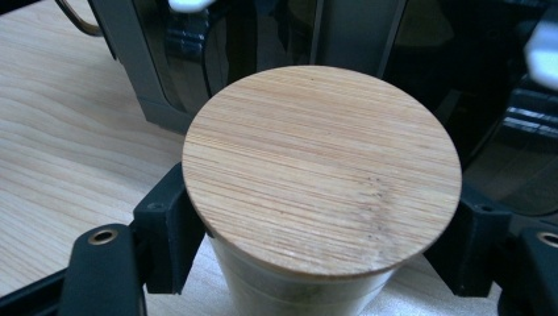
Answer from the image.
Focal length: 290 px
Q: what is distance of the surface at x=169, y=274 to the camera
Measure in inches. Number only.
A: 2.7
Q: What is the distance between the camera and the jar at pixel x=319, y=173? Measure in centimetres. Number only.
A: 5.7
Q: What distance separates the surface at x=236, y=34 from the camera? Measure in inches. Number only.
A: 4.2
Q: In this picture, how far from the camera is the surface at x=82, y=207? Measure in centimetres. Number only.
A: 14.9
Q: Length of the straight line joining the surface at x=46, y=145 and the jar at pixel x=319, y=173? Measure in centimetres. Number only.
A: 19.6
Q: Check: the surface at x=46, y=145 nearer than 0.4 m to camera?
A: yep
